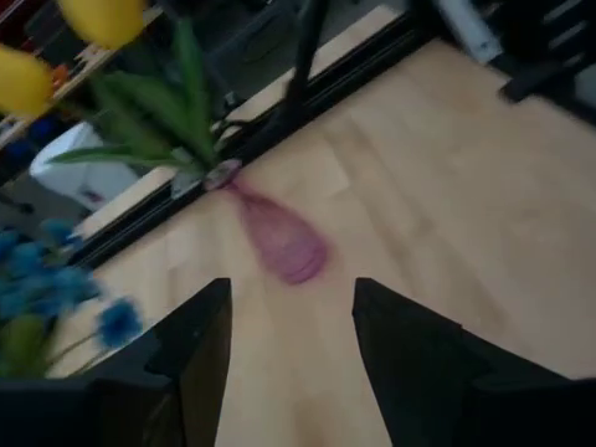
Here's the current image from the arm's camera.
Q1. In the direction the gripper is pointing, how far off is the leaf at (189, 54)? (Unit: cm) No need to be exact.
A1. 19 cm

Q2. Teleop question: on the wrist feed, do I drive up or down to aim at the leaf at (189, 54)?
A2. up

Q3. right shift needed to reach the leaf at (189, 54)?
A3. no

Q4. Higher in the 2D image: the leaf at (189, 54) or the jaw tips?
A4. the leaf at (189, 54)

